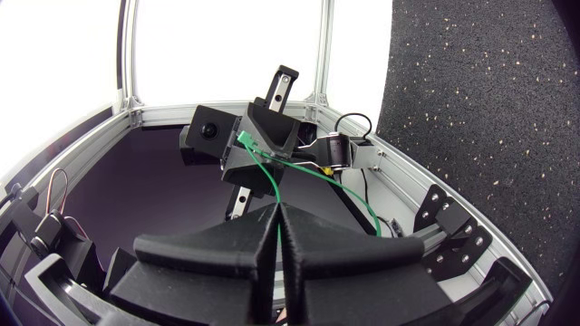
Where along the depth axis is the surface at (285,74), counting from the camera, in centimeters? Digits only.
18.5
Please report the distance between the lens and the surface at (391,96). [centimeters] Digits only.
41.6
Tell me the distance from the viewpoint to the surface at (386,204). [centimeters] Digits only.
46.2
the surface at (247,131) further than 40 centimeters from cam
no
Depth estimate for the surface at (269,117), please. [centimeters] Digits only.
17.3
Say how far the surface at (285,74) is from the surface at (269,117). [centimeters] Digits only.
4.8
